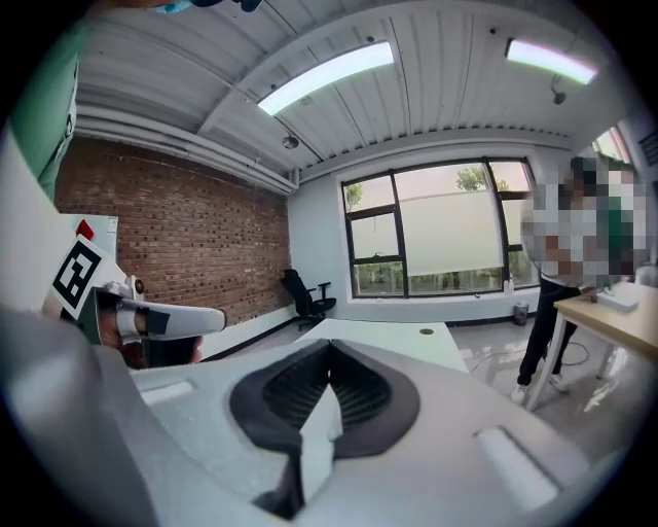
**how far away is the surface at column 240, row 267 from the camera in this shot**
1.98 m

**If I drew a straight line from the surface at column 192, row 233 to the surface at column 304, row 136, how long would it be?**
1.91 m

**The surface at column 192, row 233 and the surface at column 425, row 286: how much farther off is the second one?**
0.78 m

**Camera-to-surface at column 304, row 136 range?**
1.76 m

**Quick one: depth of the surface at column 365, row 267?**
2.63 m

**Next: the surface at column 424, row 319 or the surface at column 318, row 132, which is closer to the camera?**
the surface at column 318, row 132

